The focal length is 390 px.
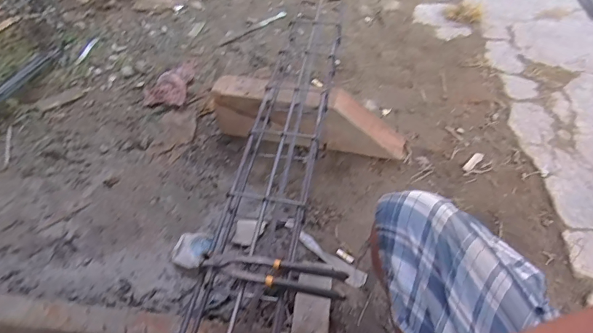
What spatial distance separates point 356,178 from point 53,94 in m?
0.923

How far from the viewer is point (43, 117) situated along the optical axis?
1113mm

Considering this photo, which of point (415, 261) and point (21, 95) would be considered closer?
point (415, 261)

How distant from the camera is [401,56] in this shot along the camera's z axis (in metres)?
1.231

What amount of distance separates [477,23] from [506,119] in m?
0.411

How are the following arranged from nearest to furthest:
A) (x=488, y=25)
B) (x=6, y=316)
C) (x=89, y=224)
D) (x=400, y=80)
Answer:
(x=6, y=316), (x=89, y=224), (x=400, y=80), (x=488, y=25)

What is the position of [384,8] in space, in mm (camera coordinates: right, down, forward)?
(304, -544, 1358)

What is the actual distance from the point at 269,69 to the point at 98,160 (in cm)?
55.1

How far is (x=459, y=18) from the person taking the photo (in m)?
1.298

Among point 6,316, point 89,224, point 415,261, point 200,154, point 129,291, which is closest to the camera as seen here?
point 415,261

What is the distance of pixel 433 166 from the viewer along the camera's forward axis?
979 millimetres

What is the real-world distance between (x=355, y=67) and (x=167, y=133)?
58.9cm

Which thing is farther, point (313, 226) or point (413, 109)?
point (413, 109)

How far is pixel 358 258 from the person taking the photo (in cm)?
85.0

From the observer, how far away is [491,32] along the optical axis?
50.56 inches

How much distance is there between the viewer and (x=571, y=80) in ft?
3.724

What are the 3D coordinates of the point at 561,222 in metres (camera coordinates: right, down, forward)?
(0.576, 0.121, 0.854)

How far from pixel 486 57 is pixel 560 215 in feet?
1.822

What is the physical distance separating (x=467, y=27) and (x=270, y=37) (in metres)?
0.643

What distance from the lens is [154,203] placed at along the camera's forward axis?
3.107ft

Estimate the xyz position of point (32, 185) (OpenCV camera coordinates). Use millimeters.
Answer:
(-653, 48, 975)

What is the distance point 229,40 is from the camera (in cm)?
133.8

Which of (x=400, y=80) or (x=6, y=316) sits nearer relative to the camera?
(x=6, y=316)
